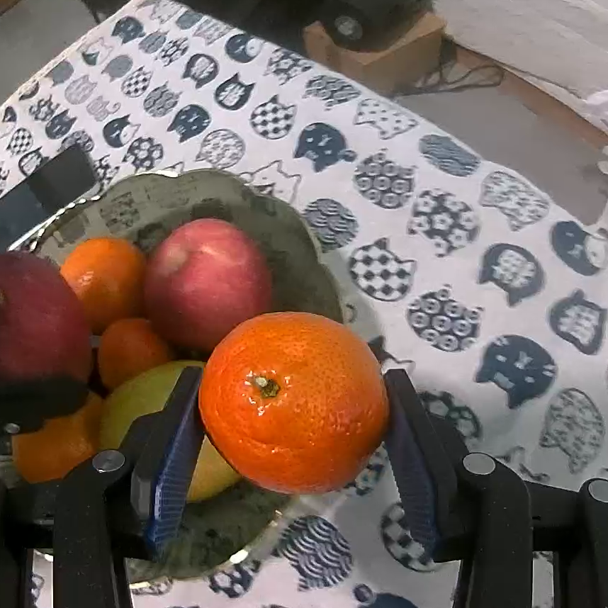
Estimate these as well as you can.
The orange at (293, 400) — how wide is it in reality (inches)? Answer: About 1.8 inches, judging by the image.
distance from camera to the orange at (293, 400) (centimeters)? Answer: 8.8 centimeters from the camera.
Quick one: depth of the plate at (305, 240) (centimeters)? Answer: I'd say 22.7 centimeters.
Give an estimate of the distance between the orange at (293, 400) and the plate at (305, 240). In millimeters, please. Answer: 146 millimeters
